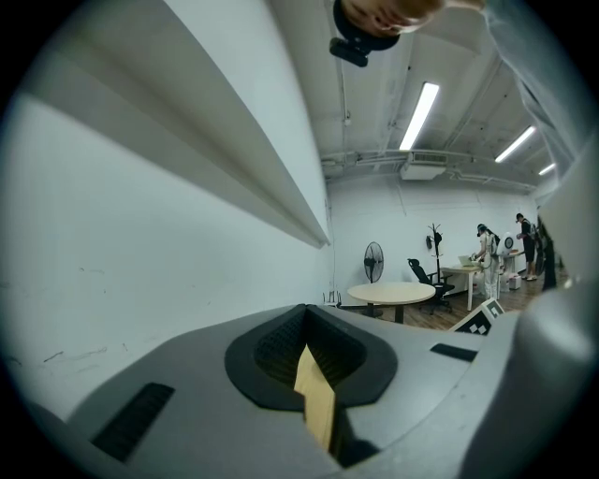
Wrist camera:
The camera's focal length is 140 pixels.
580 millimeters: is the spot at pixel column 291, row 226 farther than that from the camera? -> Yep.
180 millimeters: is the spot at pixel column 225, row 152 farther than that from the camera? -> Yep.
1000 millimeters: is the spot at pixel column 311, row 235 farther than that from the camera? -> Yep.
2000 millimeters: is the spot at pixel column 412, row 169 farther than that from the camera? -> Yep.
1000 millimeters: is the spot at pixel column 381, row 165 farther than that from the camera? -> Yep.
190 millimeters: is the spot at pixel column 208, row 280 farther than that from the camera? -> Yep.
